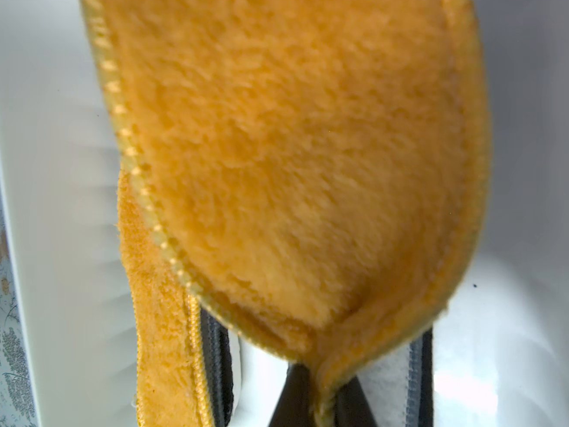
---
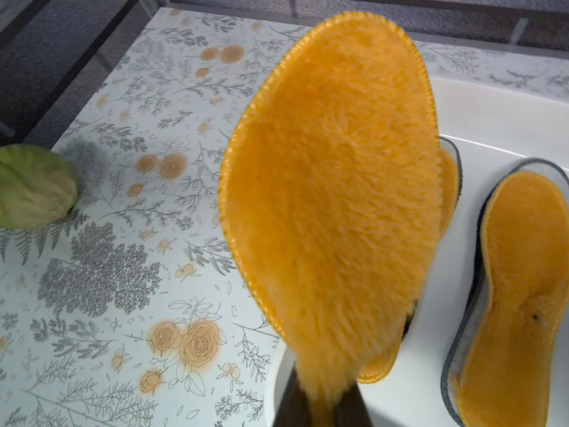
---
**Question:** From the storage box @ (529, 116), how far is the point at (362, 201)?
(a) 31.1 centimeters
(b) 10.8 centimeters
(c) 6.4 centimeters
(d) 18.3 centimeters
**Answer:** (a)

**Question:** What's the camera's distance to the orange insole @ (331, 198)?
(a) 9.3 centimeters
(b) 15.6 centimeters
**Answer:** (a)

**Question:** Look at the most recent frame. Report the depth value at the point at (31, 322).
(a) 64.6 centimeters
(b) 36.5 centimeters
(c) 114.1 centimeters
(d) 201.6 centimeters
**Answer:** (b)

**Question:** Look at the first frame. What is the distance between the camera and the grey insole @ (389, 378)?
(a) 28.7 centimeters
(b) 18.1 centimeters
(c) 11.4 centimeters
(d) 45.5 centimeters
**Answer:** (c)

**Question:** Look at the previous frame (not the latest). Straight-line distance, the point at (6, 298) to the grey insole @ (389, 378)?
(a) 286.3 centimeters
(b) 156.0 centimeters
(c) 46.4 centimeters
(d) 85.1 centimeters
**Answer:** (c)

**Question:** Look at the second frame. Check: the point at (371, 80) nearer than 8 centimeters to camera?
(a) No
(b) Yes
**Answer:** (a)

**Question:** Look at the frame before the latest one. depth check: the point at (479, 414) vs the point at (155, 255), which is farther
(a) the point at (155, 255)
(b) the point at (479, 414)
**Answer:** (a)

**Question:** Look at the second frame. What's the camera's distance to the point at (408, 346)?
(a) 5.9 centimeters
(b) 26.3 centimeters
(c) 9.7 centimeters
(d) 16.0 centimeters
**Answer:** (b)

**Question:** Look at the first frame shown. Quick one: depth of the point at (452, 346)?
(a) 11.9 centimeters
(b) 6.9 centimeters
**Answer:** (a)

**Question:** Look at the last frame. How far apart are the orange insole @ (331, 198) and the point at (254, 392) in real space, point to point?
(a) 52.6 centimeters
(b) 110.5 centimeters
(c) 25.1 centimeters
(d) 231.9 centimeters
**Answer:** (c)

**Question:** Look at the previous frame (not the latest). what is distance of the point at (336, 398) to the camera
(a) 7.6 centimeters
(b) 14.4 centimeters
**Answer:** (a)

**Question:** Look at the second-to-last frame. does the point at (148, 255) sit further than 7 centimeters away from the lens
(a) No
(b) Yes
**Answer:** (b)

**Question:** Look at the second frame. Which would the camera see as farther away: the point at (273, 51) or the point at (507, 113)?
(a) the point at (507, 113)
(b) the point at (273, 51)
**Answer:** (b)

